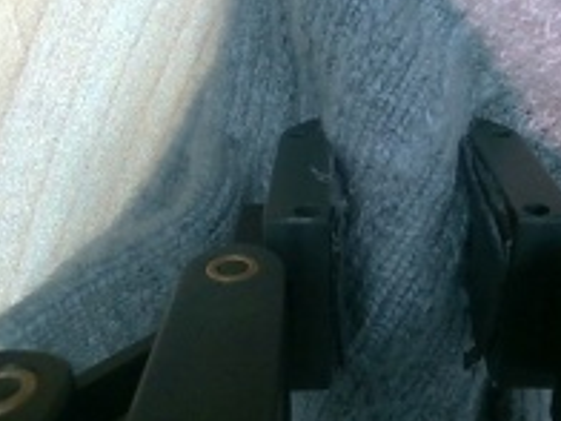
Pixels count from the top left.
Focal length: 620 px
Input: Okay, the spot at <542, 370> versus the spot at <21, 313>: which one's closer to the camera?
Output: The spot at <542, 370>, it seems.
Input: How far into the scene is the spot at <530, 342>, counting from the camera?
Output: Close to 0.075 meters.
Input: Report the point-to-point distance between the spot at <38, 322> and the spot at <21, 313>.
Output: I get 0.009 meters.
Input: Measure how far the spot at <427, 370> and the spot at <542, 370> are from each other.
Output: Straight line: 0.017 meters.
Input: What's the distance between the spot at <95, 242> and the spot at <490, 124>?
Output: It comes to 0.074 meters.
Input: Depth estimate for the spot at <427, 370>, please.
Output: Somewhere near 0.089 meters.
Input: So how far away from us is the spot at <490, 124> in this picture?
Output: The spot at <490, 124> sits about 0.092 meters away.
